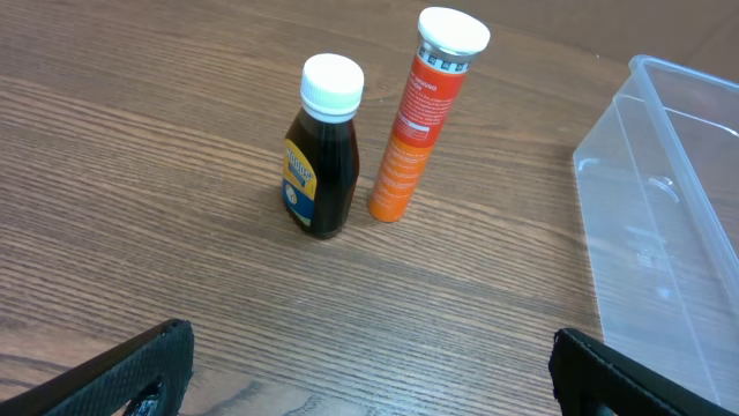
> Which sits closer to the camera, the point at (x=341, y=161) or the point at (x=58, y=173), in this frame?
The point at (x=341, y=161)
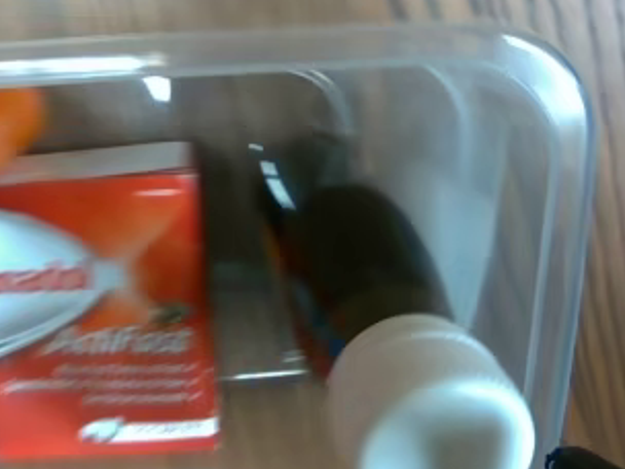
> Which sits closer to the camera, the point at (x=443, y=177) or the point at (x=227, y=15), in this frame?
The point at (x=227, y=15)
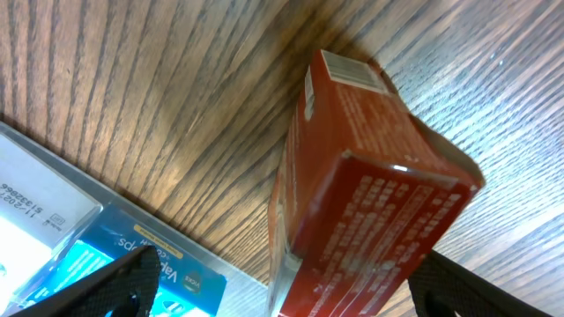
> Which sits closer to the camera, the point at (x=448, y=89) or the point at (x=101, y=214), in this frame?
The point at (x=448, y=89)
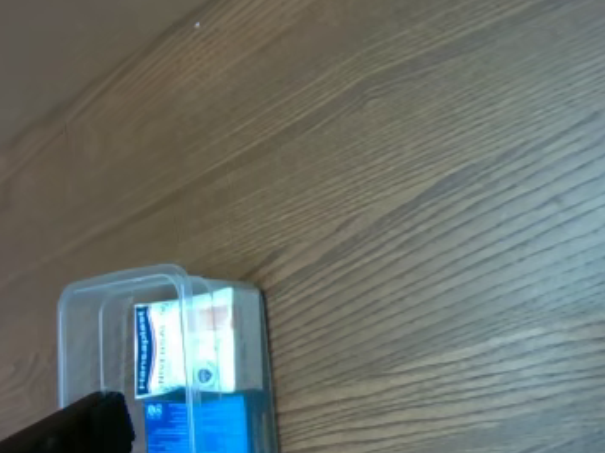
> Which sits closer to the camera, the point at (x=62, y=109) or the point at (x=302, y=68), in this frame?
The point at (x=302, y=68)
